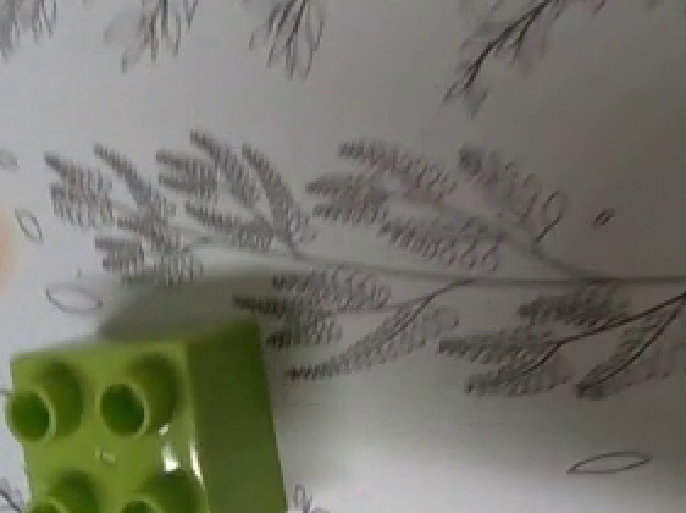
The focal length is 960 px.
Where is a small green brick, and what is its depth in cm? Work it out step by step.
Location: (145, 440)
Edges: (27, 474), (275, 434)
Apparent span = sqrt((275 - 27)^2 + (474 - 434)^2) = 251 px
True span: about 3.6 cm
Distance from the camera = focal length * true span / apparent span = 960 * 3.6 / 251 = 13.8 cm
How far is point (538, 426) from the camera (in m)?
0.13
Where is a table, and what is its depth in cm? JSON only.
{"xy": [662, 230], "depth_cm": 12.4}
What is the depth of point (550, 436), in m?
0.13
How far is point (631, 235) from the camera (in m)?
0.12
